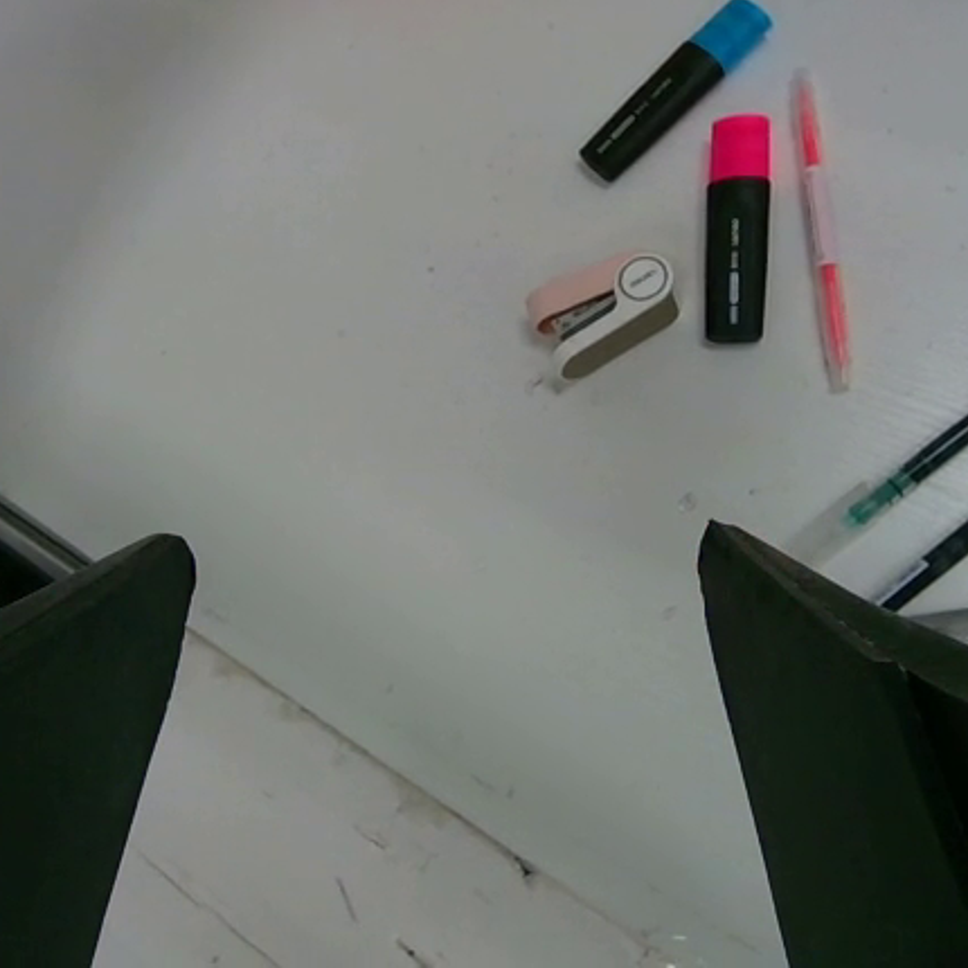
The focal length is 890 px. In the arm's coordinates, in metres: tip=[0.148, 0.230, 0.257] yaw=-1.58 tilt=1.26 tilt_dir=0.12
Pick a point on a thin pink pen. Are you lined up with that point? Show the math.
Thin pink pen: at (809, 124)
Where the gripper would land, going straight down: (673, 675)
Error right in the image ~ 0.084 m
Error up in the image ~ 0.237 m
Image right, in the arm's axes = (cos(yaw), sin(yaw)) = (cos(-1.58), sin(-1.58)) = (-0.009, -1.000)
Image up, in the arm's axes = (-sin(yaw), cos(yaw)) = (1.000, -0.009)
Move = error right * image right + error up * image up = 0.084 * (-0.009, -1.000) + 0.237 * (1.000, -0.009) = (0.236, -0.086) m
Goal = tip + move = (0.148, 0.230) + (0.236, -0.086) = (0.384, 0.144) m
Distance to move = sqrt(0.236**2 + (-0.086)**2) = 0.251 m
Lined up (within 0.02 m)? 0.251 >= 0.02, so no
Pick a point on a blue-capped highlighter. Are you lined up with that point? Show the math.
Blue-capped highlighter: at (719, 46)
Where the gripper would land, going straight down: (673, 675)
Error right in the image ~ 0.050 m
Error up in the image ~ 0.281 m
Image right, in the arm's axes = (cos(yaw), sin(yaw)) = (cos(-1.58), sin(-1.58)) = (-0.009, -1.000)
Image up, in the arm's axes = (-sin(yaw), cos(yaw)) = (1.000, -0.009)
Move = error right * image right + error up * image up = 0.050 * (-0.009, -1.000) + 0.281 * (1.000, -0.009) = (0.281, -0.053) m
Goal = tip + move = (0.148, 0.230) + (0.281, -0.053) = (0.429, 0.177) m
Distance to move = sqrt(0.281**2 + (-0.053)**2) = 0.286 m
Lined up (within 0.02 m)? 0.286 >= 0.02, so no
